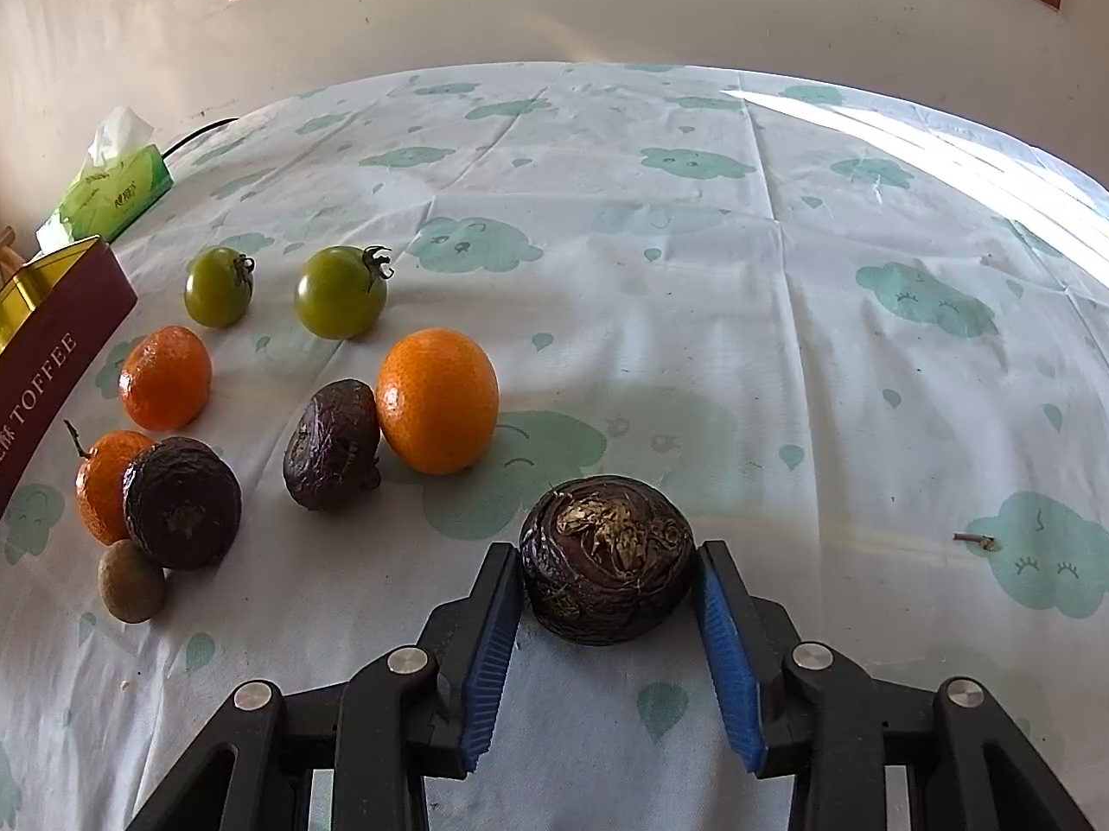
Scanning the photo from left to right, which object comes up first: the dark wrinkled passion fruit at <181, 497> or the dark wrinkly fruit at <608, 562>?
the dark wrinkled passion fruit
Splitting the picture with one vertical line so the small orange at <436, 383> and the dark wrinkled passion fruit at <181, 497> land on different sides, which side gets the small orange at <436, 383>: right or left?
right
A person faces the camera. To push the dark wrinkly fruit at <608, 562> toward the small orange at <436, 383>, which way should they slide it, their right or left?
right
